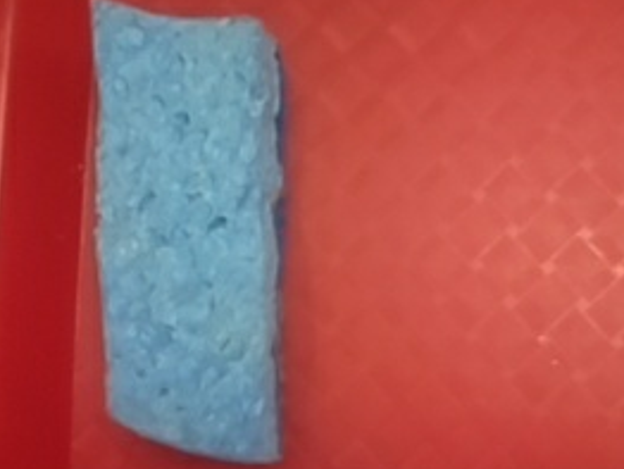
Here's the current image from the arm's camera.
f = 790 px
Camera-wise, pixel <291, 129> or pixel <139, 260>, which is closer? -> pixel <139, 260>
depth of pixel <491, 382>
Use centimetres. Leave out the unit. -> 12.5
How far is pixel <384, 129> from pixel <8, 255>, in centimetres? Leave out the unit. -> 6.4
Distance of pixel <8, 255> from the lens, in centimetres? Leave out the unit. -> 12.9
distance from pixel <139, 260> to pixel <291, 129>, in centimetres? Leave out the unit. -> 3.7
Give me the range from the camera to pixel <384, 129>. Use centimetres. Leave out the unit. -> 13.5
